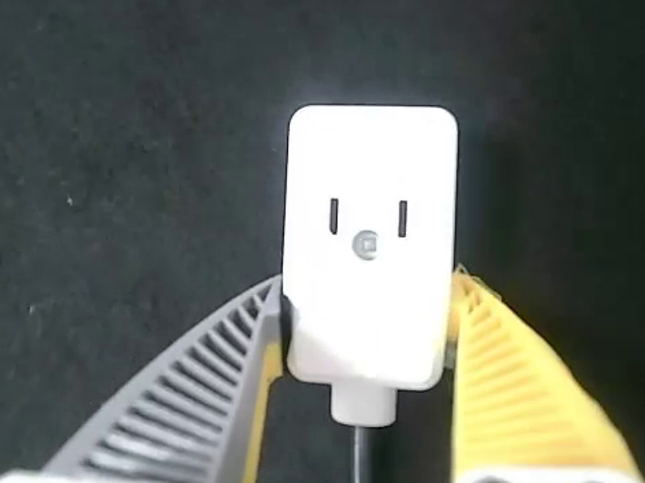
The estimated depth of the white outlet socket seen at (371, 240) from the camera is 11.4cm.
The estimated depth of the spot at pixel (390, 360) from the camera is 11.4cm.
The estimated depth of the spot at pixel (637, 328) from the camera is 12.0cm.
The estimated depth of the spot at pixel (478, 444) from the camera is 8.9cm.
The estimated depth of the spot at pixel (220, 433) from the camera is 8.9cm.
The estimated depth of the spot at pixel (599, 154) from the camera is 12.2cm.
